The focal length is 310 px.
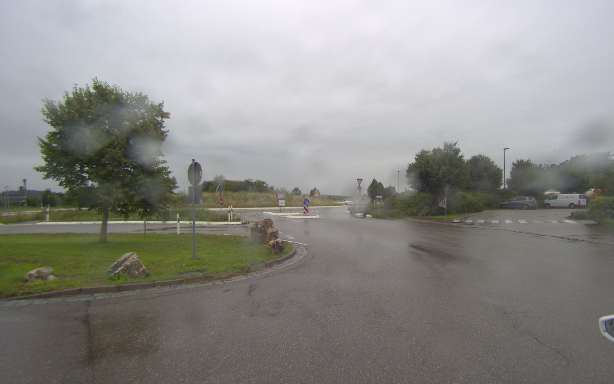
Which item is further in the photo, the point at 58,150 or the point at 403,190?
the point at 403,190

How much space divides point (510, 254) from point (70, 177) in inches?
561

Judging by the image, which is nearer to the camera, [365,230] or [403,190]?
[365,230]

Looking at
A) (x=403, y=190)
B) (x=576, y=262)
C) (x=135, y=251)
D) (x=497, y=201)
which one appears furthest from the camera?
(x=497, y=201)

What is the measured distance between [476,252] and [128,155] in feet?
38.7

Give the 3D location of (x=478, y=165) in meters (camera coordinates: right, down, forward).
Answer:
(23.71, -3.88, 44.09)

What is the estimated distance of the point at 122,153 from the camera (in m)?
11.2

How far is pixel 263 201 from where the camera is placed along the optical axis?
45.4 meters

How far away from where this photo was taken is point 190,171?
797 cm

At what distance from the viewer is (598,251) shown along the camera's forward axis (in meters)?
9.18

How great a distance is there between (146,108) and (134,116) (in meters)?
0.79

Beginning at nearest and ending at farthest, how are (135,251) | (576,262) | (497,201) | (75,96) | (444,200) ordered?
1. (576,262)
2. (135,251)
3. (75,96)
4. (444,200)
5. (497,201)

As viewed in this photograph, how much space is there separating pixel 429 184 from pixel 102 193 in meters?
25.6

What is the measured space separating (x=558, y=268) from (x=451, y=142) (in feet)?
79.1

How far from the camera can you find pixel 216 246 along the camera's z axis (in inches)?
414

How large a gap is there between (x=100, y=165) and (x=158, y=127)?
102 inches

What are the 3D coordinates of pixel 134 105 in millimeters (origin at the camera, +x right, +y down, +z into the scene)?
(-6566, -3182, 11791)

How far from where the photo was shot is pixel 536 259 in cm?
784

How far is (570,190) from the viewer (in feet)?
141

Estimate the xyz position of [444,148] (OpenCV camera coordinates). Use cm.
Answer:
(1256, -413, 2937)

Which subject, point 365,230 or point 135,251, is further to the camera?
point 365,230

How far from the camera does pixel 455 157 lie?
27.4 metres

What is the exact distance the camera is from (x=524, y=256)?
8301 millimetres
